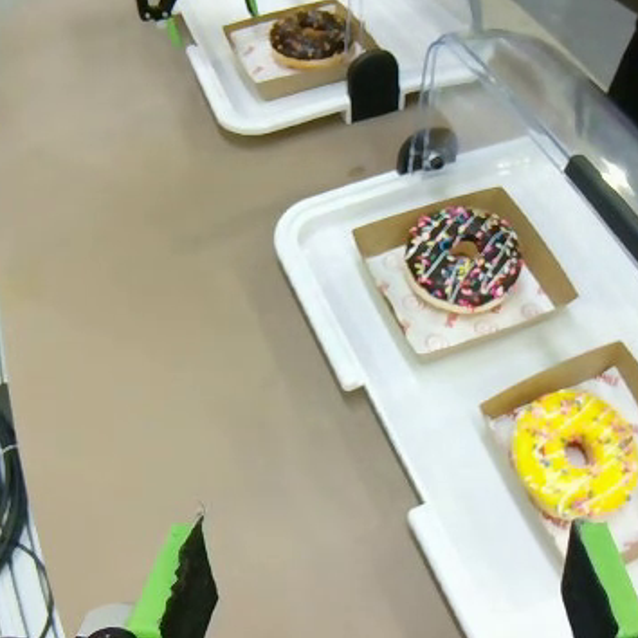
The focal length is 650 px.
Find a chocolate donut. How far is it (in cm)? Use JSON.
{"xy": [464, 253], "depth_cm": 50.6}
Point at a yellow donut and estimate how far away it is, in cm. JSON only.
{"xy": [559, 422], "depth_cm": 43.3}
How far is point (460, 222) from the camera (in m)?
0.514
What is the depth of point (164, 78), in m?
0.677
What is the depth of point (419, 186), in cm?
55.9
